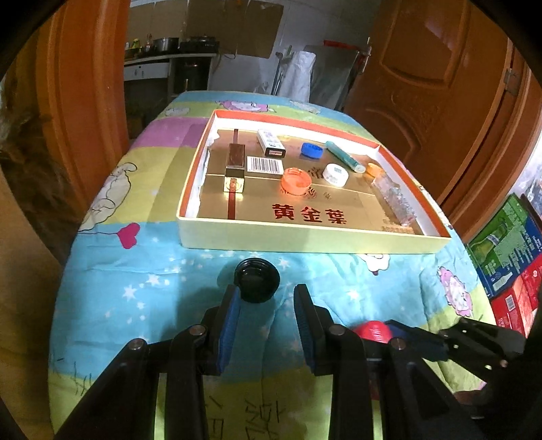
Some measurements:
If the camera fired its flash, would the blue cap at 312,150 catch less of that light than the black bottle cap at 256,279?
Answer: yes
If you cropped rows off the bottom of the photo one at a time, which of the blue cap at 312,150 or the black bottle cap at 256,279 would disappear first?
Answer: the black bottle cap
